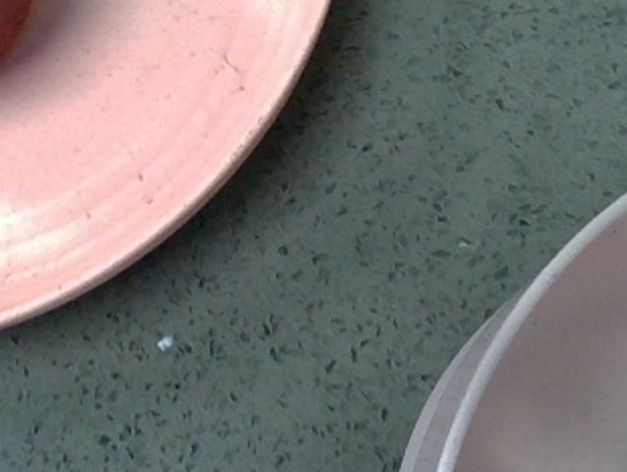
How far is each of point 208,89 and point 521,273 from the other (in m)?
0.093

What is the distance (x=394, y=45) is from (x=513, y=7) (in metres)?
0.032

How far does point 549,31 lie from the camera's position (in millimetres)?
213

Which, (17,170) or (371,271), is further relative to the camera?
(17,170)

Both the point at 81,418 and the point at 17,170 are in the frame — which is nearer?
the point at 81,418

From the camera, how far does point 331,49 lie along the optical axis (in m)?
0.220

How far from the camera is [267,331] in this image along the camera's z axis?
7.63 inches

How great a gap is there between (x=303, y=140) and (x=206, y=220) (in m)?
0.032

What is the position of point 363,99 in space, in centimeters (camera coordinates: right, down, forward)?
(1.3, -3.5, 21.3)

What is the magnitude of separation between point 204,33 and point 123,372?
9.2 centimetres

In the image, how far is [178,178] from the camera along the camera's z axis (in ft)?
0.663

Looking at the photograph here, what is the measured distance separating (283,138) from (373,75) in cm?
2.9

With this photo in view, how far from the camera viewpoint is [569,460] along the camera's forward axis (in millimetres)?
143

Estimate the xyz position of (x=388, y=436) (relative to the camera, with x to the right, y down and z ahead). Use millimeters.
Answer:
(17, 46, 180)

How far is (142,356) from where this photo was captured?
19.7 cm

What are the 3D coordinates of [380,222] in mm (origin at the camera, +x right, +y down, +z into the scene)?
(16, -3, 199)

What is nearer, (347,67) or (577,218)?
(577,218)

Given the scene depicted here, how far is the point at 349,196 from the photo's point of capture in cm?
20.3

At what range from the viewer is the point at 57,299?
173 millimetres

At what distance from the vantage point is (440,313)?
7.41 inches

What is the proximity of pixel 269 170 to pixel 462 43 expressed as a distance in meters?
0.060
